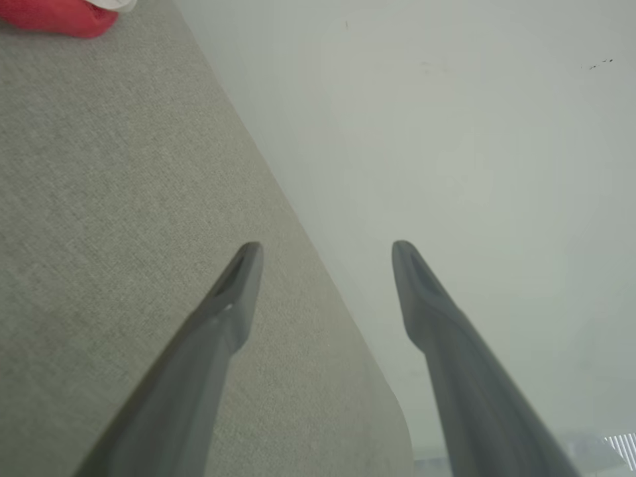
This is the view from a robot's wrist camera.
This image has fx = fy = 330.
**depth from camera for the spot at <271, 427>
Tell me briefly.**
Its depth is about 265 millimeters.

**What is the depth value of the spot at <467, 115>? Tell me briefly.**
That's 531 millimeters.

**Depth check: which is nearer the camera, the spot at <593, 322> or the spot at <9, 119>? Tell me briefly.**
That would be the spot at <9, 119>.

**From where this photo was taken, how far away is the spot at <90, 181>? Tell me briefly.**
It's about 190 millimeters away.

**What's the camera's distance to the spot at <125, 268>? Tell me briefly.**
I'd estimate 195 millimeters.

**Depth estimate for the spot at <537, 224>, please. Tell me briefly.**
621 millimeters, roughly.

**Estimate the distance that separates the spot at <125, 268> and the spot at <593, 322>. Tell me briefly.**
About 960 millimeters.

